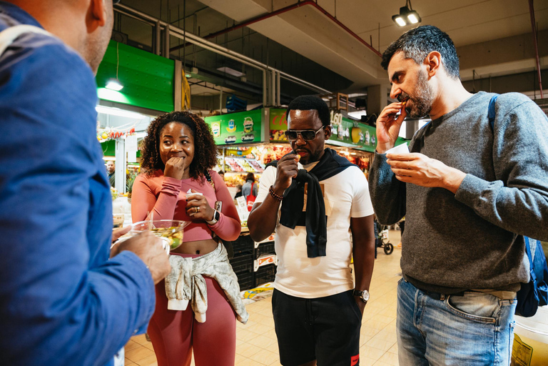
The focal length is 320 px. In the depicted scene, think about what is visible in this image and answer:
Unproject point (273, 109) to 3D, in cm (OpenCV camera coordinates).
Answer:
(-1, -188, 834)

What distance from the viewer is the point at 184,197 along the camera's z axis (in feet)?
6.26

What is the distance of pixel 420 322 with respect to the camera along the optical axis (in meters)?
1.39

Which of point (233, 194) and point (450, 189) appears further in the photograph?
point (233, 194)

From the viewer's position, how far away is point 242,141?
8797 mm

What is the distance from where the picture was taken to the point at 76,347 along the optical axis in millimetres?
537

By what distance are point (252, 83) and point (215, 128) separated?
3.41 meters

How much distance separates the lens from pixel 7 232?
48cm

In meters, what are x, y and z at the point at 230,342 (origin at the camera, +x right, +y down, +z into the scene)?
(-0.24, 0.88, 1.80)

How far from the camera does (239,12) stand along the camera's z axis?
6.42 m

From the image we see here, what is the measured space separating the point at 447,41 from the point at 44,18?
5.00 feet

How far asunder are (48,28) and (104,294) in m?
0.52

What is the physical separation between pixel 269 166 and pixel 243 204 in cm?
272

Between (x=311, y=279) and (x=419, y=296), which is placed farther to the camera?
(x=311, y=279)

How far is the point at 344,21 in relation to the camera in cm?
809

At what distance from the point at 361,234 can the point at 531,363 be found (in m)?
1.42

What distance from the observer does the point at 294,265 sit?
180 centimetres

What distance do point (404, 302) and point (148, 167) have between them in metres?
1.68

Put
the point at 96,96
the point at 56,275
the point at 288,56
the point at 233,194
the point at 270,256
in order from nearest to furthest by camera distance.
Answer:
the point at 56,275
the point at 96,96
the point at 270,256
the point at 233,194
the point at 288,56

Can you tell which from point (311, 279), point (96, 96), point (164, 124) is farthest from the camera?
point (164, 124)

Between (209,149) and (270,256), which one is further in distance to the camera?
(270,256)

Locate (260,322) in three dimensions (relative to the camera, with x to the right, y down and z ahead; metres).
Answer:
(-0.16, 1.73, 4.05)

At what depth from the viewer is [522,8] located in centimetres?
732
